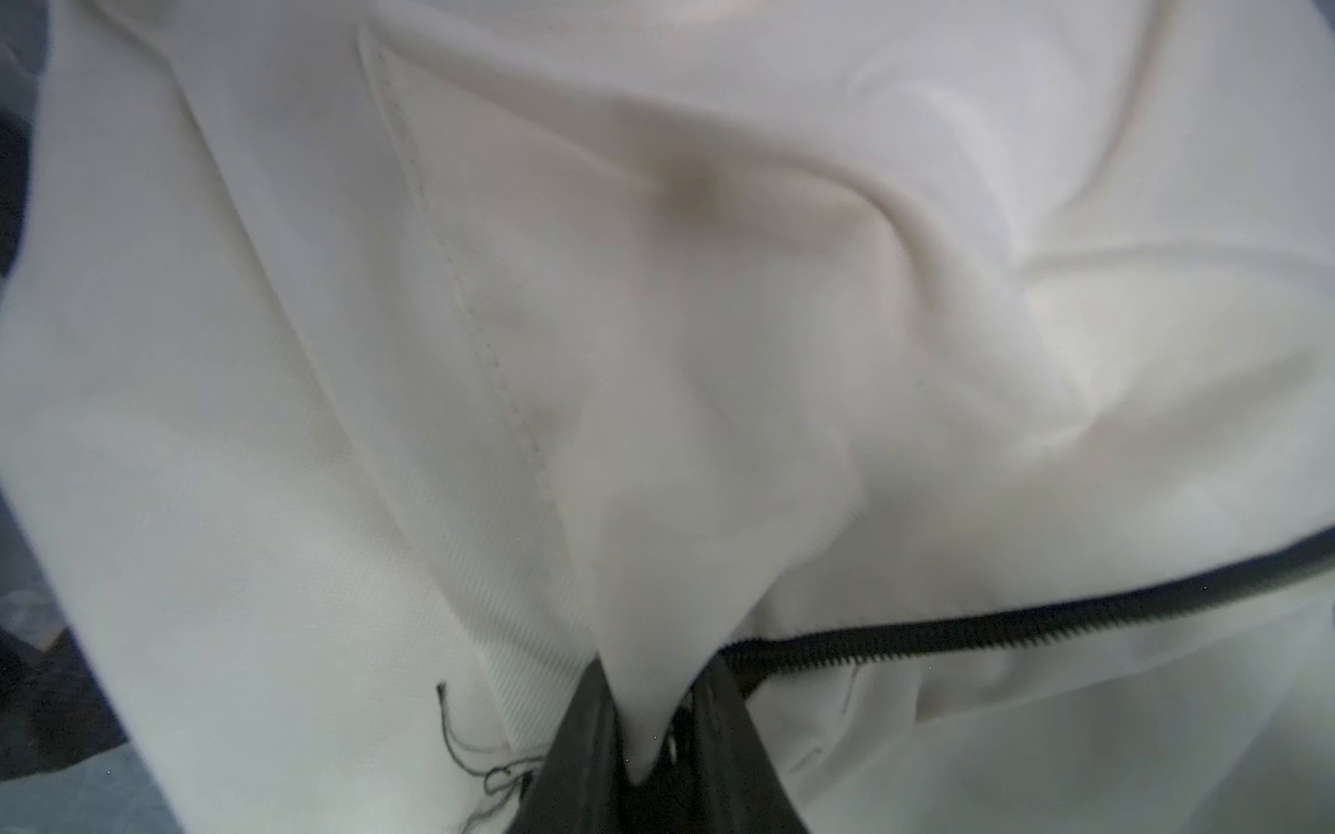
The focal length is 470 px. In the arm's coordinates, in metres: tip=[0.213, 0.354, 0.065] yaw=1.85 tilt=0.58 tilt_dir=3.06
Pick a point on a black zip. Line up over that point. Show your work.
Black zip: pixel (758, 658)
Where the gripper would land: (656, 681)
Gap right in the picture ≈ 0.024 m
Gap up in the picture ≈ 0.000 m
Picture right, in the arm's axes = (cos(yaw), sin(yaw)) = (cos(1.85), sin(1.85)) = (-0.276, 0.961)
Picture up, in the arm's axes = (-sin(yaw), cos(yaw)) = (-0.961, -0.276)
Move = gap right · picture right + gap up · picture up = 0.024 · (-0.276, 0.961) + 0.000 · (-0.961, -0.276) = (-0.007, 0.023) m
Target = tip + move = (0.213, 0.354) + (-0.007, 0.023) = (0.206, 0.377) m
Distance to move = √((-0.007)² + 0.023²) = 0.024 m
Already lined up (within 0.02 m)? 0.024 ≥ 0.02, so no
